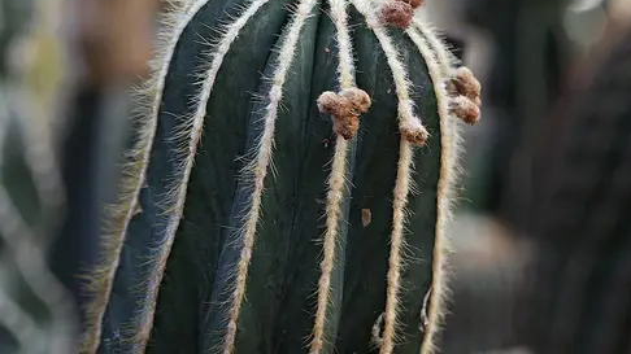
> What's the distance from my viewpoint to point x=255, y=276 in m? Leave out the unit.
0.517
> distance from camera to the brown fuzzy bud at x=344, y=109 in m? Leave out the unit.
0.502
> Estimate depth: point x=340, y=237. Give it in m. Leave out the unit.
0.523
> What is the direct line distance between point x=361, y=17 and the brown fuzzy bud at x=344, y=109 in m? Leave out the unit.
0.044
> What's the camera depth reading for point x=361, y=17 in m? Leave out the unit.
0.530
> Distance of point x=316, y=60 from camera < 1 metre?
Yes
